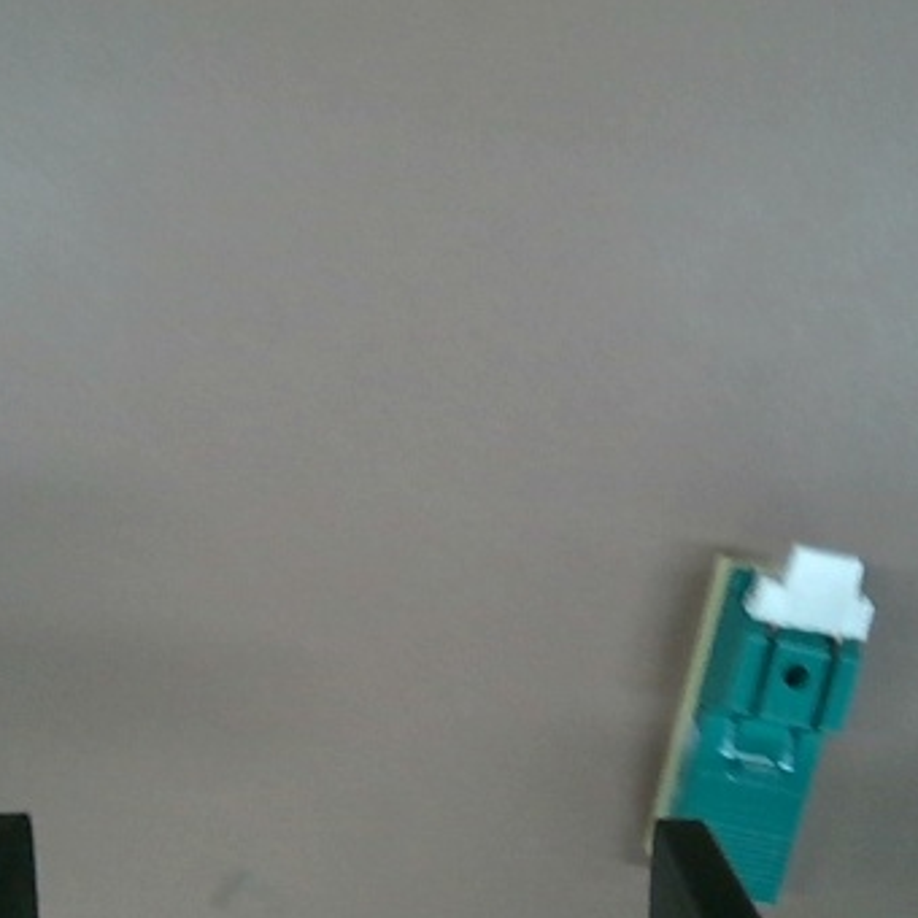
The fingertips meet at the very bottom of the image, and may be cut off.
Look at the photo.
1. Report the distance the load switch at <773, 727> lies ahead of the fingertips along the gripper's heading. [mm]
~205 mm
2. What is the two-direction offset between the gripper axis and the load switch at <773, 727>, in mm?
Right 140 mm, down 44 mm
